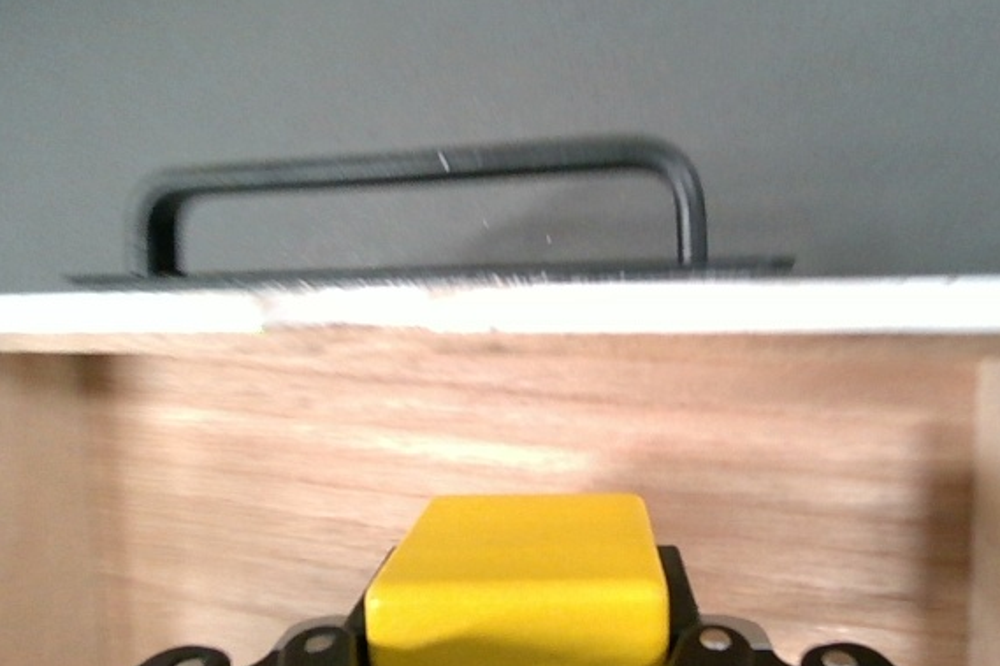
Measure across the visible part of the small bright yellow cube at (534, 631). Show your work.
Actual span ≈ 4.9 cm
Endpoints: (368, 631), (666, 631)
Span in pixels = 666 − 368 = 298 px
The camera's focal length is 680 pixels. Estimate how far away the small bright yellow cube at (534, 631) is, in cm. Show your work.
Depth = focal length × actual span / span in pixels = 680 × 4.9 / 298 = 11.2 cm
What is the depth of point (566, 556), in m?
0.13
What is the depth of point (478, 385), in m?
0.21
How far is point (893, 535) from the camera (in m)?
0.20
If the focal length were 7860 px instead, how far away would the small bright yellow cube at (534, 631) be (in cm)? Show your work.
Depth = focal length × actual span / span in pixels = 7860 × 4.9 / 298 = 129.2 cm
